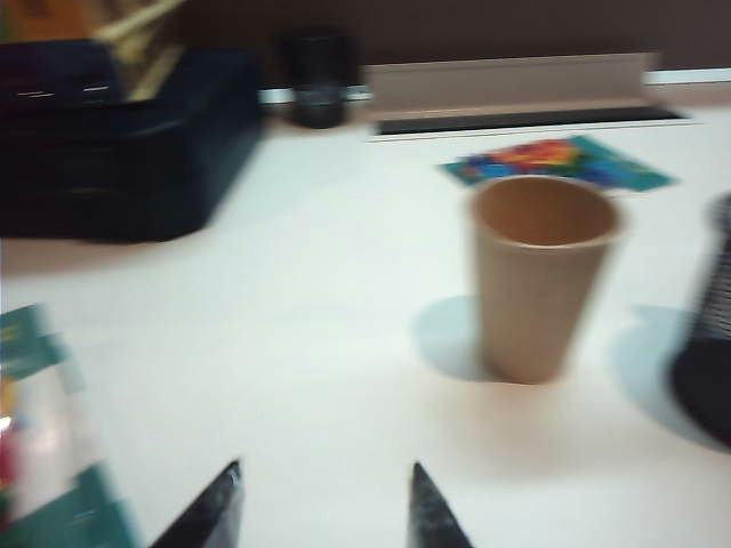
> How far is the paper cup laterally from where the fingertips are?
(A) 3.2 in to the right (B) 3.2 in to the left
(A) 3.2 in to the right
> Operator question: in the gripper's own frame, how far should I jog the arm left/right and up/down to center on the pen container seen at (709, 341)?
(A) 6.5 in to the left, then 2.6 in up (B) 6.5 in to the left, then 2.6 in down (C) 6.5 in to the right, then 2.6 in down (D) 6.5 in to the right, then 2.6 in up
(C) 6.5 in to the right, then 2.6 in down
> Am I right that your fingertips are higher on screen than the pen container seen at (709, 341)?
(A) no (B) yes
(A) no
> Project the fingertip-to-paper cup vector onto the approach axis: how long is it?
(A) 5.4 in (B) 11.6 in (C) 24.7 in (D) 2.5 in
(A) 5.4 in
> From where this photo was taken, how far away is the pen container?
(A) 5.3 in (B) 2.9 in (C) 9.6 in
(C) 9.6 in
